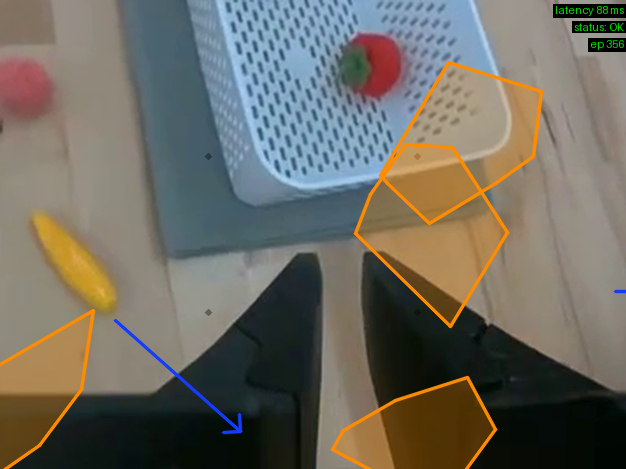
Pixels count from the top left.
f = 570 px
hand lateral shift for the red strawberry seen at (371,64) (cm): right: 4.1
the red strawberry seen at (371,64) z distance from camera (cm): 35.2
